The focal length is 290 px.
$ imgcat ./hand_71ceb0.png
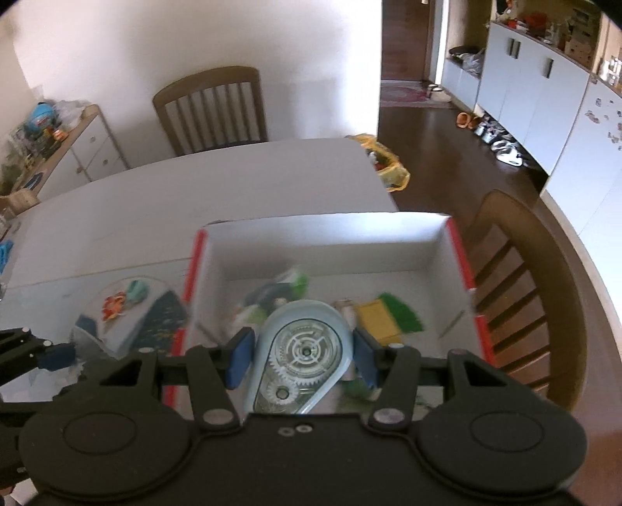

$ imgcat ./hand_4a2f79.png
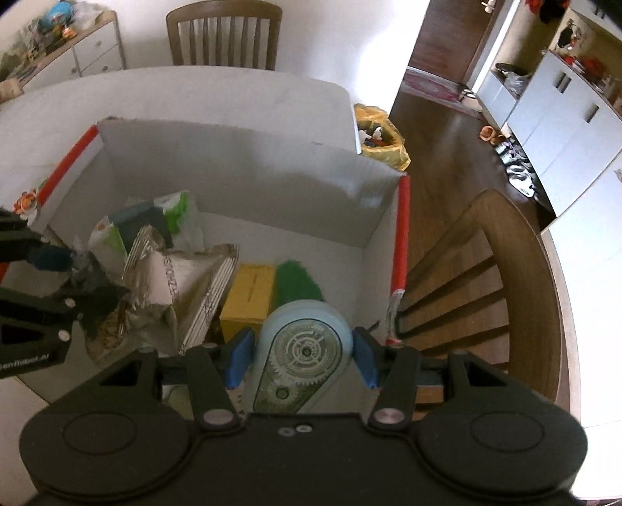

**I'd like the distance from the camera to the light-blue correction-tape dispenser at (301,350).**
4.8in

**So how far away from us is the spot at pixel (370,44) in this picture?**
31.6in

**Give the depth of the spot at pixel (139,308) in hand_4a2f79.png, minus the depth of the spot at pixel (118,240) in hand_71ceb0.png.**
-10.1in

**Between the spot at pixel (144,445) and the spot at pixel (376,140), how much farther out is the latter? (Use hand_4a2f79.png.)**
39.1in

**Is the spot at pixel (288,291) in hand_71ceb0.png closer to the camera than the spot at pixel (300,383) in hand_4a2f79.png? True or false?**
False

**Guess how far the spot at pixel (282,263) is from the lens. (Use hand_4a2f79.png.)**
9.6in

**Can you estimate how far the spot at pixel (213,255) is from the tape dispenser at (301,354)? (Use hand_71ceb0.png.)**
8.2in

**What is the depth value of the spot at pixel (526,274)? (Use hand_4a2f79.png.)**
10.9in

